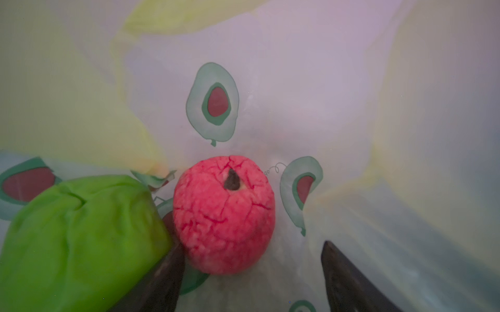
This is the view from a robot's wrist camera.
If the photo were flipped horizontally, which side would the green fruit located at (81, 238) be on, left or right? Right
To keep a tool well away from the pink-red apple located at (224, 213), on which side of the green fruit located at (81, 238) should it wait, left or right in the image? Left
